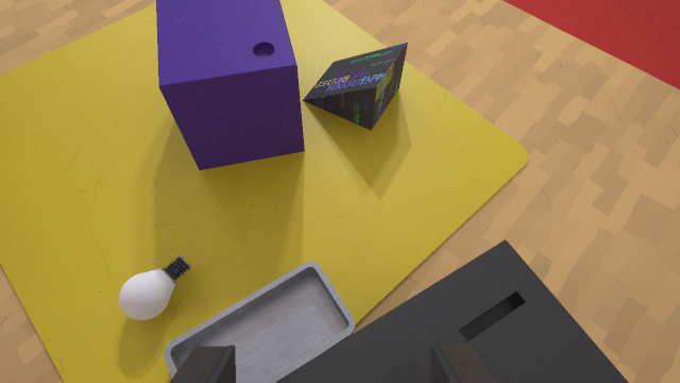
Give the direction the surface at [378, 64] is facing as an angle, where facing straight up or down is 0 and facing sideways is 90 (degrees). 37
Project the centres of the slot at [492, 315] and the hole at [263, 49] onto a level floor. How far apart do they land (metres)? 0.174
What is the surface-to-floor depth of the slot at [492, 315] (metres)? 0.008
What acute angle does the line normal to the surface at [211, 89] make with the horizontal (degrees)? 0
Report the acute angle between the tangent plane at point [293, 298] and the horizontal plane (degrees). 0
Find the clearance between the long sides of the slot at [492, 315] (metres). 0.006
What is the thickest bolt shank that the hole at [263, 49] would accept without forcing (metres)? 0.012
